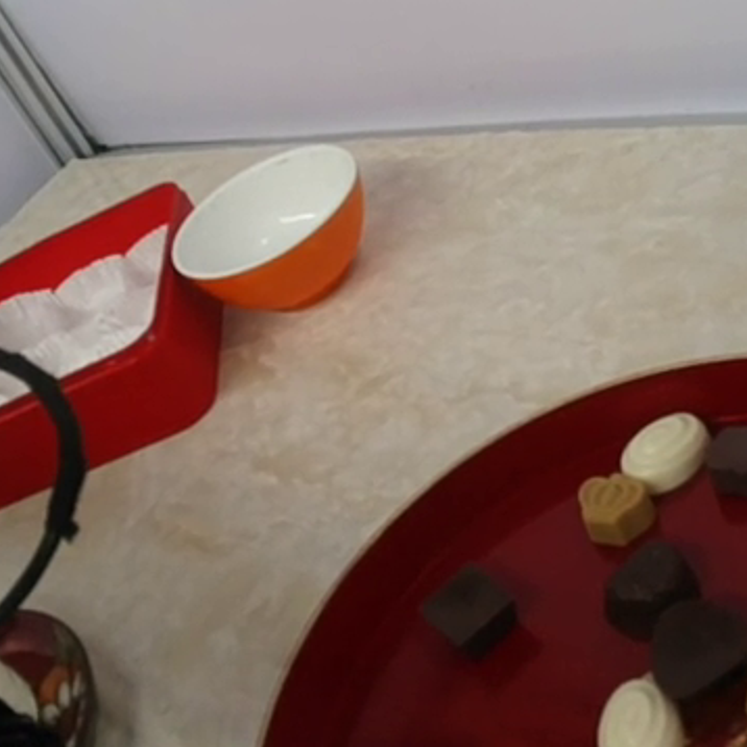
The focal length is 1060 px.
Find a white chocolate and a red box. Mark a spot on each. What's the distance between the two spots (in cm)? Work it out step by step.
White chocolate: pixel (666, 451), depth ≈ 39.3 cm
Red box: pixel (147, 391), depth ≈ 54.4 cm
Gap across the image ≈ 23.4 cm
Depth gap = 54.4 - 39.3 = 15.1 cm
Distance = √(gap across the image² + depth gap²) = √(23.4² + 15.1²) = 27.8 cm
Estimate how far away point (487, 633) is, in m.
0.366
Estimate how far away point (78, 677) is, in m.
0.433
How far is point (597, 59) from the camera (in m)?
0.629
